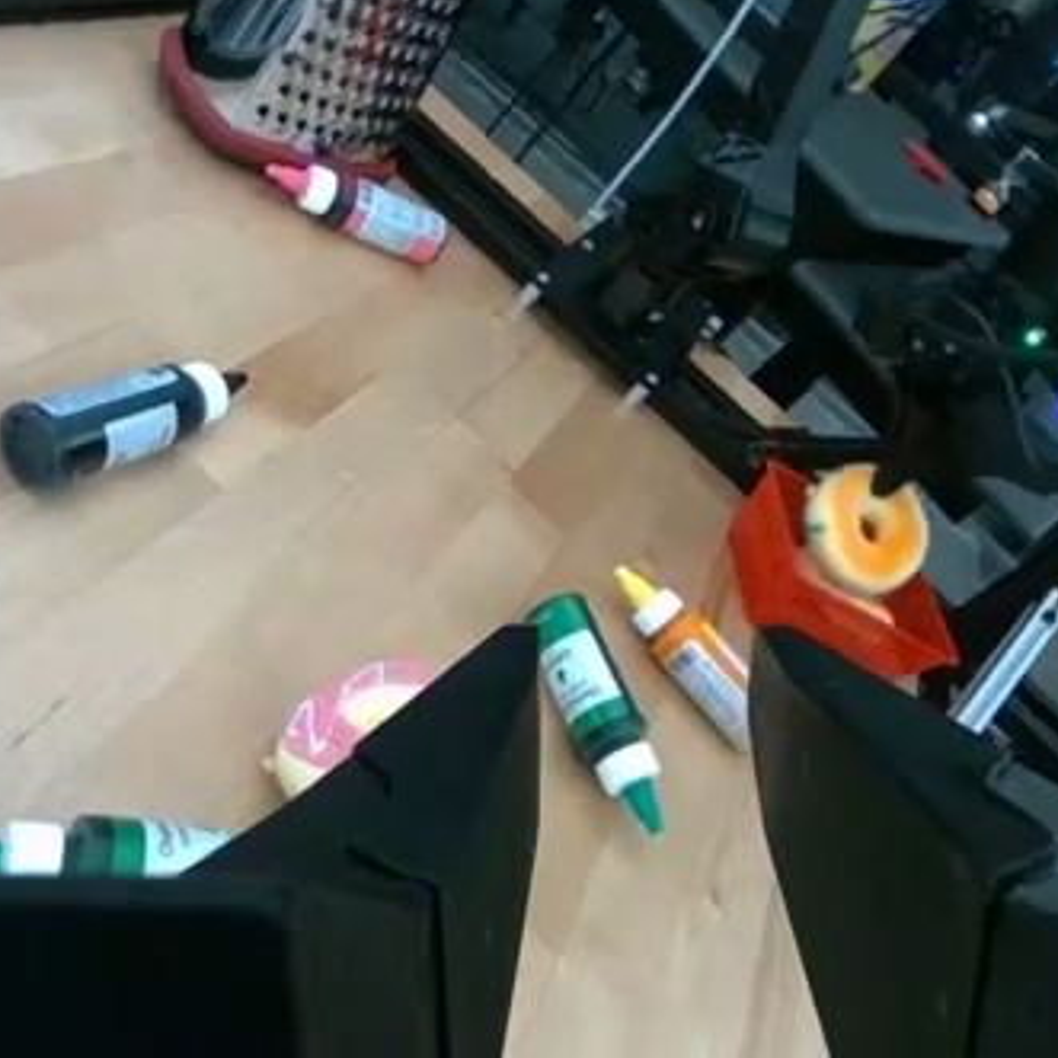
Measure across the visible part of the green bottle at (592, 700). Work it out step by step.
True size ≈ 12.1 cm
Endpoints: (543, 601), (659, 833)
Apparent size = √((659 − 543)² + (833 − 601)²) = 259 px
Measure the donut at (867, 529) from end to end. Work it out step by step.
True size ≈ 8.7 cm
Endpoints: (867, 465), (867, 596)
Apparent size = 596 − 465 = 131 px
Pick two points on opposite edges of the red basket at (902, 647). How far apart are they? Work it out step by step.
True size ≈ 16.2 cm
Endpoints: (736, 512), (920, 671)
Apparent size = √((920 − 736)² + (671 − 512)²) = 243 px
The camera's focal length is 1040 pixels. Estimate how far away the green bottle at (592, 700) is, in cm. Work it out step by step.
Depth = focal length × true size / apparent size = 1040 × 12.1 / 259 = 48.6 cm
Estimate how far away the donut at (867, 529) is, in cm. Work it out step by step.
Depth = focal length × true size / apparent size = 1040 × 8.7 / 131 = 69.1 cm
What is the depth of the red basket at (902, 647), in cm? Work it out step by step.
Depth = focal length × true size / apparent size = 1040 × 16.2 / 243 = 69.3 cm
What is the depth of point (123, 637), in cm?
38.6
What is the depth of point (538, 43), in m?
3.288
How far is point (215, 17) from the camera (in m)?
0.608
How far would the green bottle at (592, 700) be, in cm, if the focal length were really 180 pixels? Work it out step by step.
Depth = focal length × true size / apparent size = 180 × 12.1 / 259 = 8.4 cm
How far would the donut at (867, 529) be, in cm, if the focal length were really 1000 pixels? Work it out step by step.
Depth = focal length × true size / apparent size = 1000 × 8.7 / 131 = 66.4 cm
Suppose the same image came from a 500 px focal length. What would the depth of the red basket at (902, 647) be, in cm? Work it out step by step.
Depth = focal length × true size / apparent size = 500 × 16.2 / 243 = 33.3 cm
